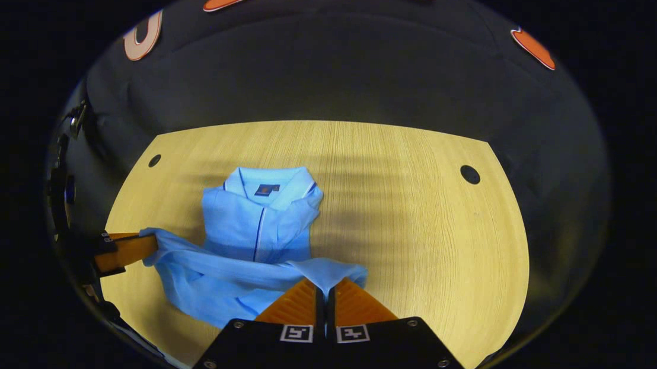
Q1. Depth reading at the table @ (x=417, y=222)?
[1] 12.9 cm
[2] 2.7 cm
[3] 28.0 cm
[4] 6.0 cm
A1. [3] 28.0 cm

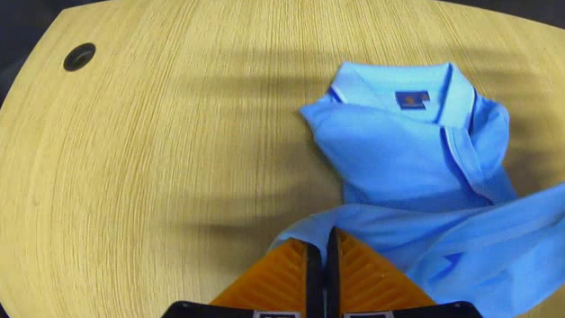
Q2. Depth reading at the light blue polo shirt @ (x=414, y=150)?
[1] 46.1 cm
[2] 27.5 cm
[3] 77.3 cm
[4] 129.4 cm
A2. [2] 27.5 cm

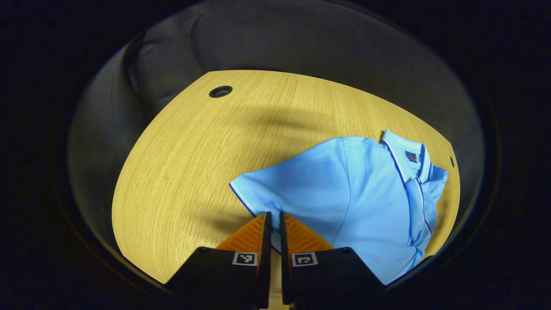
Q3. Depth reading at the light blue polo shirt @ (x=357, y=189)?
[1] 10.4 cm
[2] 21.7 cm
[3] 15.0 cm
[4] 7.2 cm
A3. [3] 15.0 cm

